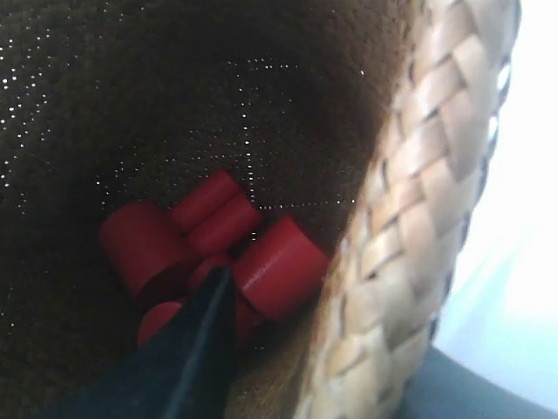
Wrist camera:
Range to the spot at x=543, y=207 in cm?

35.5 cm

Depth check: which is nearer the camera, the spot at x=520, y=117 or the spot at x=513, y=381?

The spot at x=513, y=381

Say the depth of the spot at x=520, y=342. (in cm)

31.3 cm

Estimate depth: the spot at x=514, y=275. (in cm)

33.6 cm

